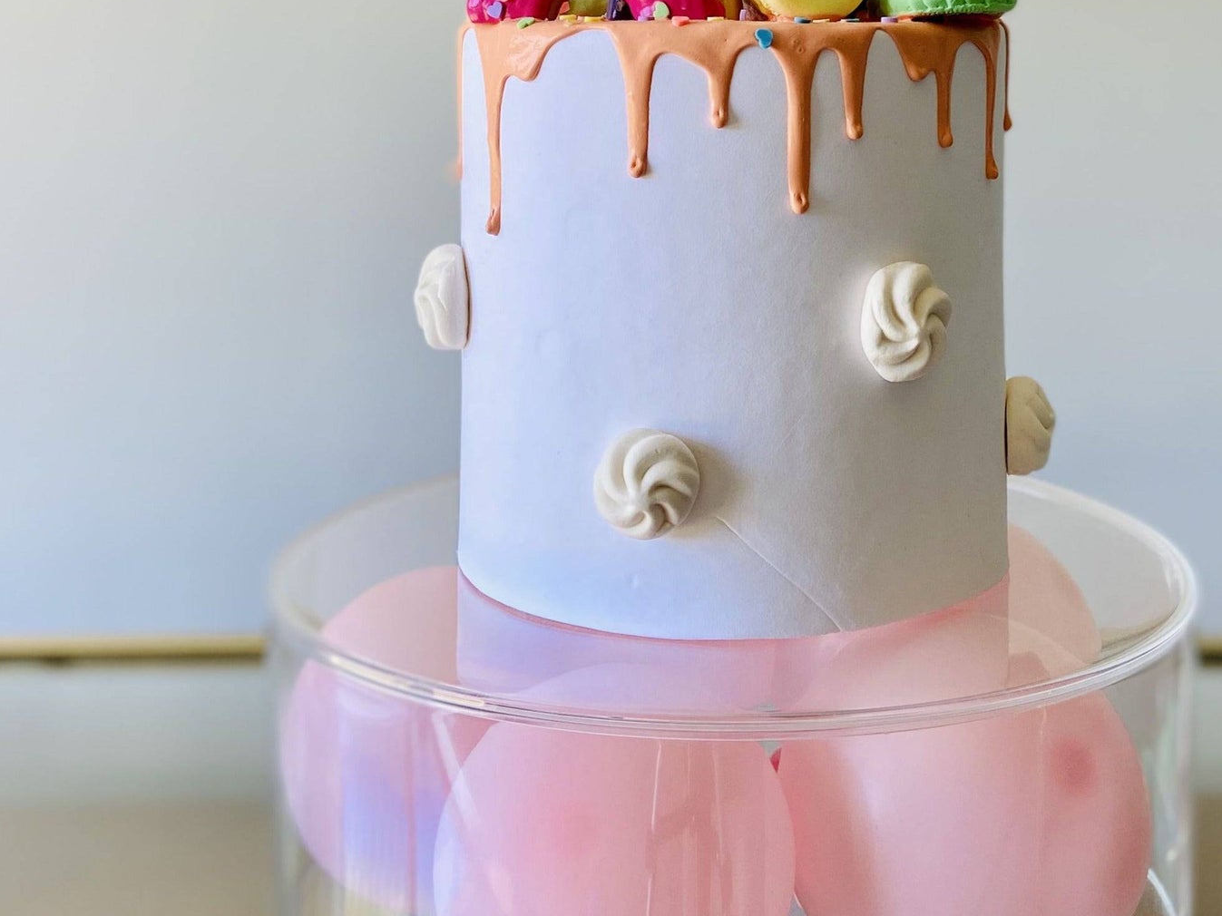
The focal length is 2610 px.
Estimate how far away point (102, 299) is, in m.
1.209
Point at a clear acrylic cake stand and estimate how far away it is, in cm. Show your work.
Position in the image: (764, 699)
Endpoints: (286, 825), (1188, 891)
Span in pixels = sqrt((1188 - 286)**2 + (891 - 825)**2) = 904 px
Real span ~ 26.0 cm
Depth = focal length * real span / span in pixels = 2610 * 26.0 / 904 = 75.1 cm
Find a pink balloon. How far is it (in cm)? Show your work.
Position in the image: (973, 852)
Endpoints: (796, 865), (1151, 834)
Span in pixels = sqrt((1151 - 796)**2 + (865 - 834)**2) = 356 px
Real span ~ 10.0 cm
Depth = focal length * real span / span in pixels = 2610 * 10.0 / 356 = 73.3 cm
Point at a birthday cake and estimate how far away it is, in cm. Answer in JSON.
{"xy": [726, 160], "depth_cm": 74.7}
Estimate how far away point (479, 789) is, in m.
0.733
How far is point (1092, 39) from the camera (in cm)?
119.8
